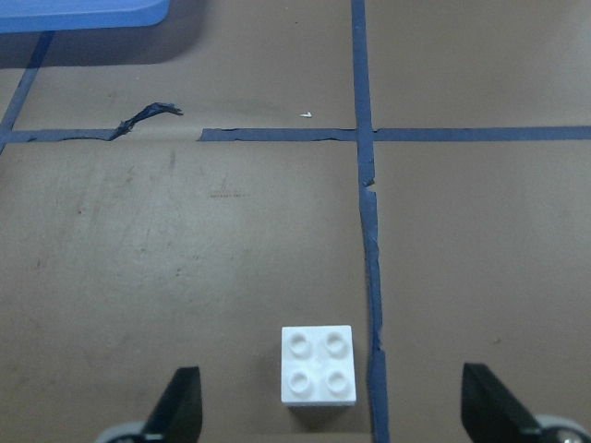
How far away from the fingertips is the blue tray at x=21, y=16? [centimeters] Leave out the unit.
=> 31.2
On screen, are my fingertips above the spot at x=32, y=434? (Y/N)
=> Y
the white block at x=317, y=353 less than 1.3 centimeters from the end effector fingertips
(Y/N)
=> N
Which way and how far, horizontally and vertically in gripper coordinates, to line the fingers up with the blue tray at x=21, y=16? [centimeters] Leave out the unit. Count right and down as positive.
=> (-20.2, -18.3)
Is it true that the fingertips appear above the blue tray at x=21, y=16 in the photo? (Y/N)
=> N
